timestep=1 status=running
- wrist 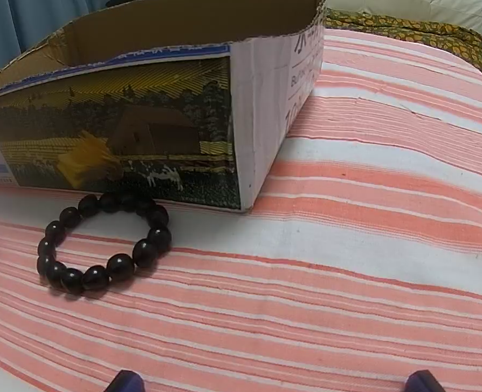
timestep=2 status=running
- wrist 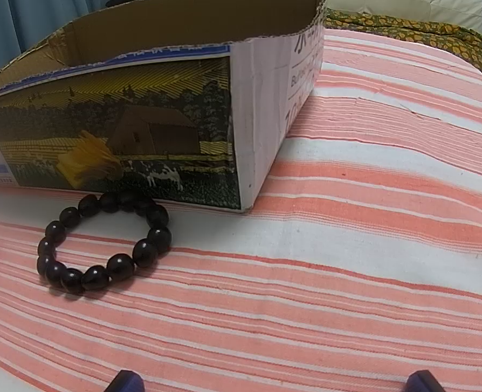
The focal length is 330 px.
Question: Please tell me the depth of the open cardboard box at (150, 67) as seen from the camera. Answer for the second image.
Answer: 13.0 cm

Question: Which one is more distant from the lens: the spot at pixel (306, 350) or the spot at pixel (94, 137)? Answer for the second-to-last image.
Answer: the spot at pixel (94, 137)

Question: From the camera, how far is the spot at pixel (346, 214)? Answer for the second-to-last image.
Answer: 16.3 cm

